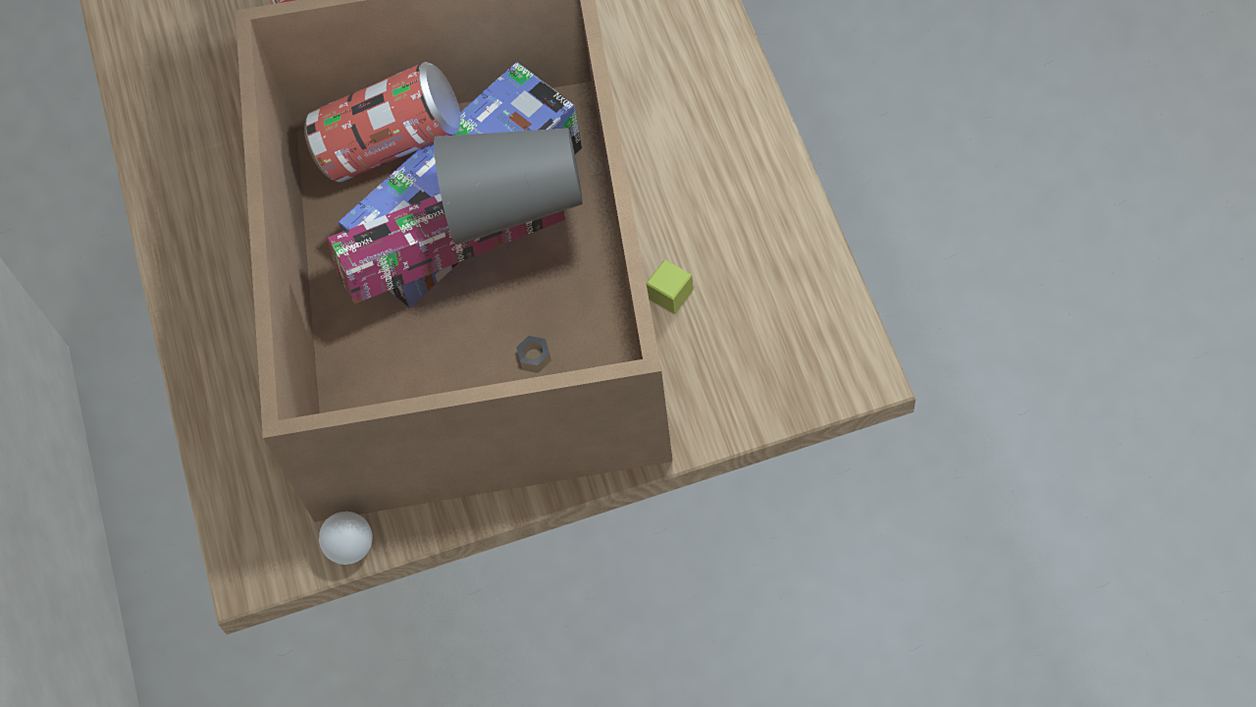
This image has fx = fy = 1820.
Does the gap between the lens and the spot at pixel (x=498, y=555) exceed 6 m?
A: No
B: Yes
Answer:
A
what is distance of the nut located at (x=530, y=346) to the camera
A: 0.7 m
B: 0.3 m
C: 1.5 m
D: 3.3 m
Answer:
C
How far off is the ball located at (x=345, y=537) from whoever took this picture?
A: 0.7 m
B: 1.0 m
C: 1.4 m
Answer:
C
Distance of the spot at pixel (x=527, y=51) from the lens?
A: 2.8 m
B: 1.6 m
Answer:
B
